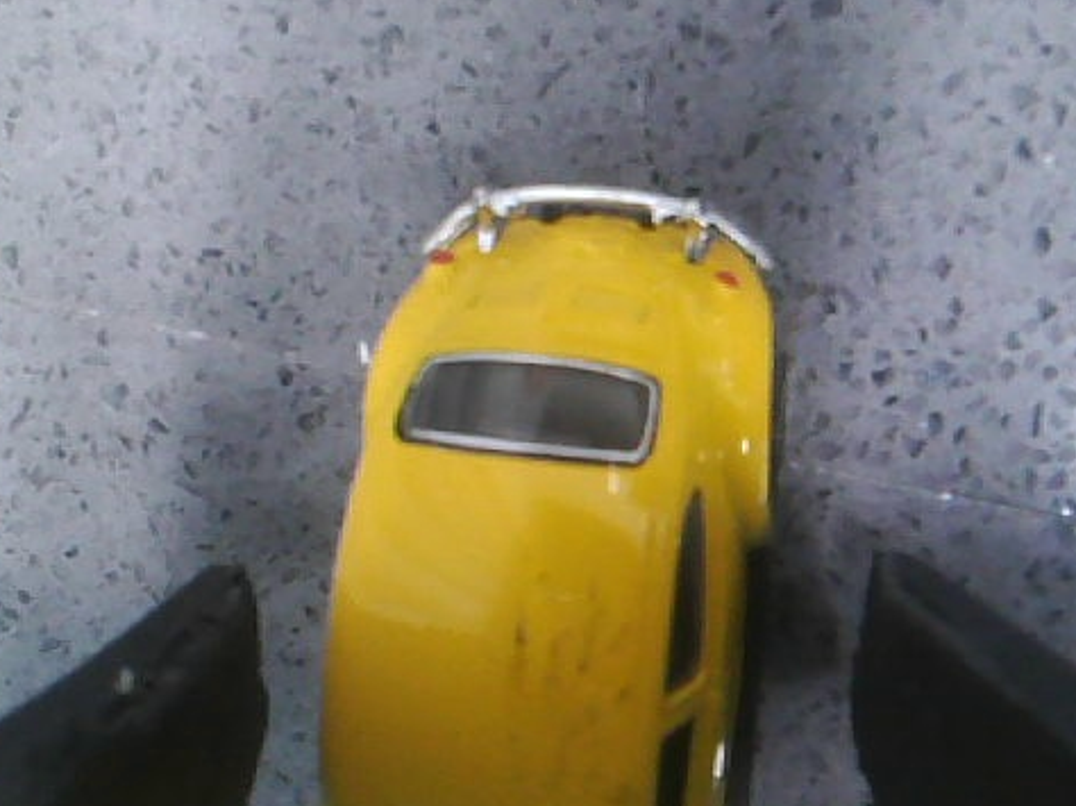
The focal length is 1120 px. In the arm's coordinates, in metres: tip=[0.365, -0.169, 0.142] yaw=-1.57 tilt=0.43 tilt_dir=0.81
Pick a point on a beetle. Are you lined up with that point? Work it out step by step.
Beetle: at (536, 630)
Where the gripper would land: (544, 695)
Gap right in the image ≈ 0.002 m
Gap up in the image ≈ 0.011 m
Image right, in the arm's axes = (cos(yaw), sin(yaw)) = (cos(-1.57), sin(-1.57)) = (0.001, -1.000)
Image up, in the arm's axes = (-sin(yaw), cos(yaw)) = (1.000, 0.001)
Move = gap right * image right + gap up * image up = 0.002 * (0.001, -1.000) + 0.011 * (1.000, 0.001) = (0.011, -0.002) m
Goal = tip + move = (0.365, -0.169) + (0.011, -0.002) = (0.376, -0.171) m
Distance to move = sqrt(0.011^2 + (-0.002)^2) = 0.011 m
Lined up (within 0.02 m)? 0.011 < 0.02, so yes
